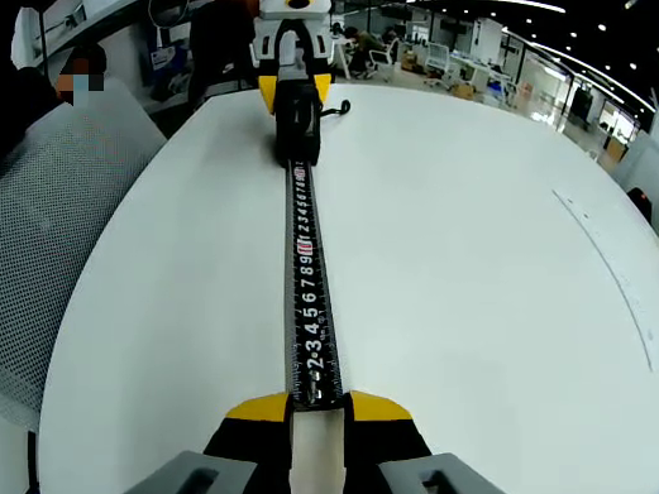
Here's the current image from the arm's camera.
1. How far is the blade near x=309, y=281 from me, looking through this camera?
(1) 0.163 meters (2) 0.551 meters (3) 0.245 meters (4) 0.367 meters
1
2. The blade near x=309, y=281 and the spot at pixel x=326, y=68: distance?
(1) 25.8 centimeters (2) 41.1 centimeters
1
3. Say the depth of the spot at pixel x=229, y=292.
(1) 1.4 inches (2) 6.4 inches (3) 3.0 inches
2
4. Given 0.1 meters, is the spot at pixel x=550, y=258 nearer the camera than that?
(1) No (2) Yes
1
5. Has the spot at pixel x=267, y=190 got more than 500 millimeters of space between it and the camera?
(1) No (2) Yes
1
